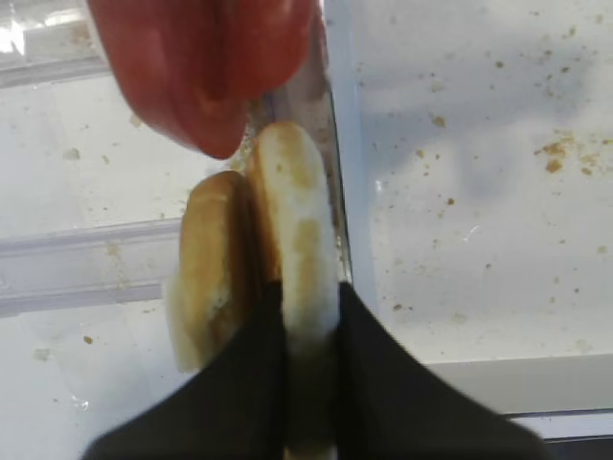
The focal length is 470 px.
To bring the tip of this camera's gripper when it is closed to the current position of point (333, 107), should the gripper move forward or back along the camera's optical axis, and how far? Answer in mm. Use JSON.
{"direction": "forward", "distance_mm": 63}

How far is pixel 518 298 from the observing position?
205 millimetres

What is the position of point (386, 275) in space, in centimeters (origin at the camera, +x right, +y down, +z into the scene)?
(3.5, 3.0, 20.7)

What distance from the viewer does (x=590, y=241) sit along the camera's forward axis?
194 mm

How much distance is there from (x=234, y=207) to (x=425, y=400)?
0.084m

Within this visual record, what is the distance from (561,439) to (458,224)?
12.9cm

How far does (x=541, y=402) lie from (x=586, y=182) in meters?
0.093

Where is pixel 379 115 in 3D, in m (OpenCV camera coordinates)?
(0.028, -0.036, 0.183)

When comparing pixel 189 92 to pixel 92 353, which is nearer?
pixel 189 92

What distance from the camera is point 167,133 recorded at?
0.446 feet

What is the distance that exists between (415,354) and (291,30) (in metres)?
0.164

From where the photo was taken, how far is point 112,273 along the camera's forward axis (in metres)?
0.221

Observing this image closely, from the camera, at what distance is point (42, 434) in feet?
0.852

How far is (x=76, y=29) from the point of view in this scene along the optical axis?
7.25 inches

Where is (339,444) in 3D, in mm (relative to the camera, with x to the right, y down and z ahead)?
(6, 48, 97)

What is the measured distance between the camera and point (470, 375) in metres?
0.215

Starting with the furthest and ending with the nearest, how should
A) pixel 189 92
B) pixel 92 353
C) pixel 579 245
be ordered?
pixel 92 353 → pixel 579 245 → pixel 189 92

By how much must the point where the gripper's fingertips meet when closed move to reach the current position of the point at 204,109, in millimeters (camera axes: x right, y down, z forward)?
(-31, -56, 13)

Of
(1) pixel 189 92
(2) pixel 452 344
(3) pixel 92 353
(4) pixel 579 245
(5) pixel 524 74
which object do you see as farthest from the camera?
(3) pixel 92 353

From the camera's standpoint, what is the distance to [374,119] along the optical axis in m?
0.184

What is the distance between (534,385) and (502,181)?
0.304 ft

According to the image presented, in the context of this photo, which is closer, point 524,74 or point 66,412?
point 524,74

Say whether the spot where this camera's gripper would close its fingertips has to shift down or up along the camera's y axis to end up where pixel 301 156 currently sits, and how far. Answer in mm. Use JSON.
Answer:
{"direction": "up", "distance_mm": 39}

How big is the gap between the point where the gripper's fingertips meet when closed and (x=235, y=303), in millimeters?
22

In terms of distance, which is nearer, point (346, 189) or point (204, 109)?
point (204, 109)

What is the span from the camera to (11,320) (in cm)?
23.5

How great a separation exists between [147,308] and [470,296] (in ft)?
0.491
